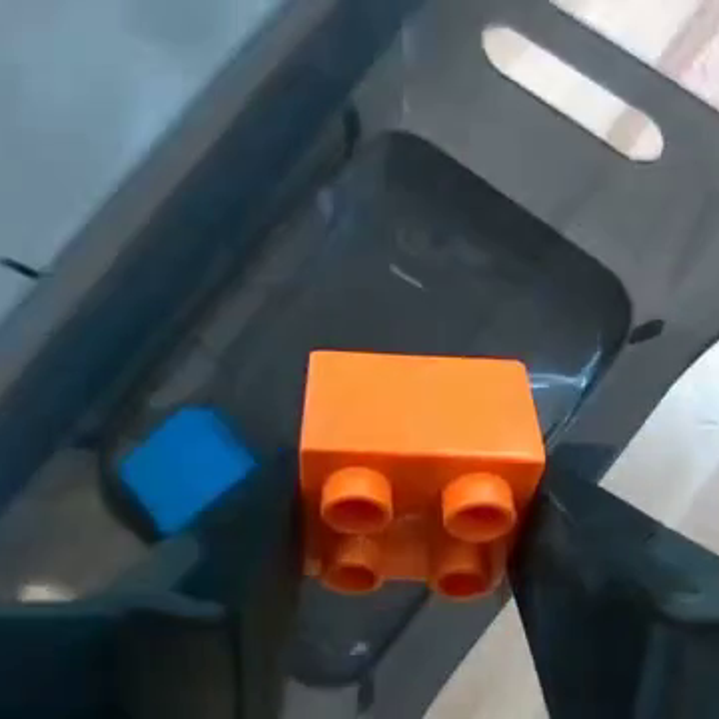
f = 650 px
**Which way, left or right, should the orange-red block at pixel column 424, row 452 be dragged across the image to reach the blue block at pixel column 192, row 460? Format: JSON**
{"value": "left"}

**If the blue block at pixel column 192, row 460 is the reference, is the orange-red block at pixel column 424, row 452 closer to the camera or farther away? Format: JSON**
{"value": "closer"}

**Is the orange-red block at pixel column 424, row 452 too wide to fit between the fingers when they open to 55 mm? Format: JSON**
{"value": false}

